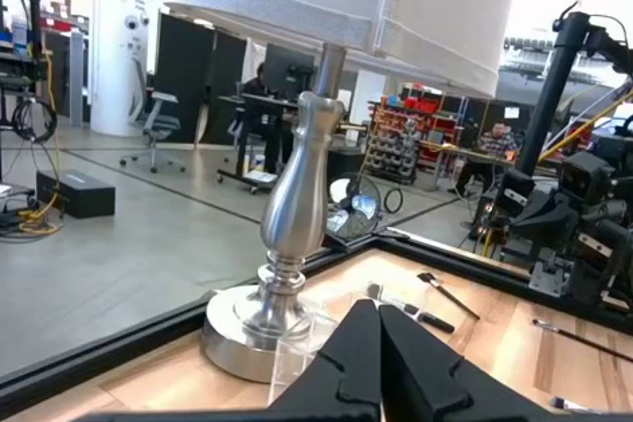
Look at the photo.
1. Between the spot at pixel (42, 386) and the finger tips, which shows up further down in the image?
In the image, the spot at pixel (42, 386) appears further down.
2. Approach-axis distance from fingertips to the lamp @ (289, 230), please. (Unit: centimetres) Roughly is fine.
Roughly 27 centimetres ahead of the tips.
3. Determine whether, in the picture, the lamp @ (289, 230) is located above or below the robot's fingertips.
The lamp @ (289, 230) appears above the robot's fingertips in the picture.
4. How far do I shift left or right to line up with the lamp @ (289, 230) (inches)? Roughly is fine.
2 inches to the left.
